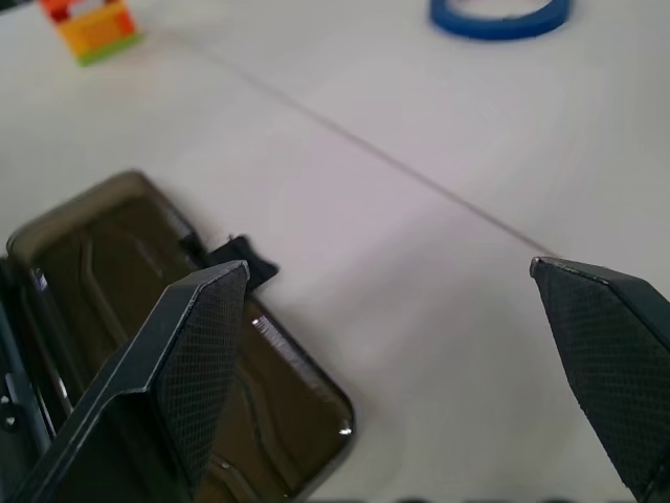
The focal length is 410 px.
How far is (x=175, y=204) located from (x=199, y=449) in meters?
0.19

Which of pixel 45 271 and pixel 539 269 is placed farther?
pixel 45 271

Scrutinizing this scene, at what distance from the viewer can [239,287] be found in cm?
9.7

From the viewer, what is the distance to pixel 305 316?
0.562 ft

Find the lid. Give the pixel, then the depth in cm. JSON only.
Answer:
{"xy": [116, 263], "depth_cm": 20.8}

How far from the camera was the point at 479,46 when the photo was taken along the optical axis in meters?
0.31

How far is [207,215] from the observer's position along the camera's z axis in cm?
22.3

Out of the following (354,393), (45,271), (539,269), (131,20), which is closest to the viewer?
(539,269)

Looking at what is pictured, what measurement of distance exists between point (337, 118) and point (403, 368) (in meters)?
0.18

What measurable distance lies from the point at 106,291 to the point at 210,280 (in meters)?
0.14

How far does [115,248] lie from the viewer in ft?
0.70

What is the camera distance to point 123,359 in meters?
0.06

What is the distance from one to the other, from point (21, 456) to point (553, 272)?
192 mm

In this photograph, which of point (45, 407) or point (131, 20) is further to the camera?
point (131, 20)

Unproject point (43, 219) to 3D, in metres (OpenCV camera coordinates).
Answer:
(-0.167, -0.019, 0.236)

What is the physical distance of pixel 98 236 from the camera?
0.725 ft

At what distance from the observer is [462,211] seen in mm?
204

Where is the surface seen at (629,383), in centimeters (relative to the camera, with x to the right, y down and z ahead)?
(5.0, 2.2, 6.8)
